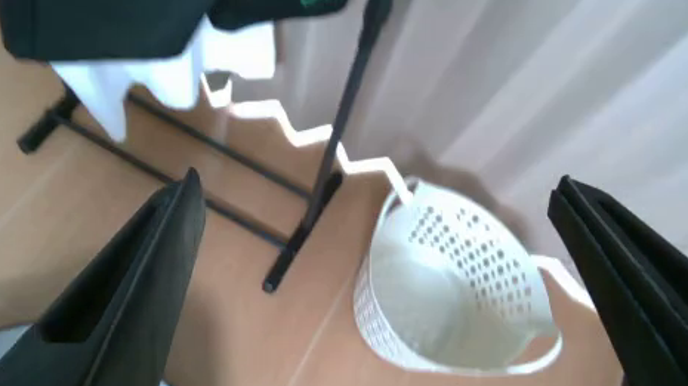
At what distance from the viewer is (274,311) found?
121.7 cm

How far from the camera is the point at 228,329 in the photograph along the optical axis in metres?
1.173

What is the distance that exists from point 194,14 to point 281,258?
0.710 meters

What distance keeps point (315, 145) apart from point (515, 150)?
608 millimetres

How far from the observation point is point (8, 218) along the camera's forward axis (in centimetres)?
119.5

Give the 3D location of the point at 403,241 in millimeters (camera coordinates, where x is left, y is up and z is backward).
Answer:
(-165, -138, -1330)

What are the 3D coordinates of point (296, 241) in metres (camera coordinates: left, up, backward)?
(0.127, -0.134, -1.286)

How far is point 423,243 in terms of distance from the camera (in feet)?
4.391

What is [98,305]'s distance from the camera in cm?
8.9

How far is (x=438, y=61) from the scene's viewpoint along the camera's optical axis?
105.3cm

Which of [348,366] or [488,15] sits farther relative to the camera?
[348,366]

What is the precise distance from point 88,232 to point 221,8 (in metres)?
0.763

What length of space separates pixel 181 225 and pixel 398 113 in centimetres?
115.5

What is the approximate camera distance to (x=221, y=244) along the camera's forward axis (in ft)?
4.160

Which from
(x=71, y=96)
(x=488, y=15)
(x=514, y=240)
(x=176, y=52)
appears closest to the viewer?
(x=176, y=52)

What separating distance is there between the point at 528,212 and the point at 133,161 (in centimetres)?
108.3

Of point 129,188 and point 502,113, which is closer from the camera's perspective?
point 502,113

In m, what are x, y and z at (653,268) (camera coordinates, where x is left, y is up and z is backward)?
(-0.061, -0.015, -0.092)

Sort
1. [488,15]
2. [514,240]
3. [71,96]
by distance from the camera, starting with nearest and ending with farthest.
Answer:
[488,15] → [514,240] → [71,96]

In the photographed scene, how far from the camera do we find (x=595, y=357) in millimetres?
1410

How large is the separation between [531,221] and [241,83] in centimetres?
88.8

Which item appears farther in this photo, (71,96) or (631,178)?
(71,96)

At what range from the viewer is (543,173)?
44.27 inches
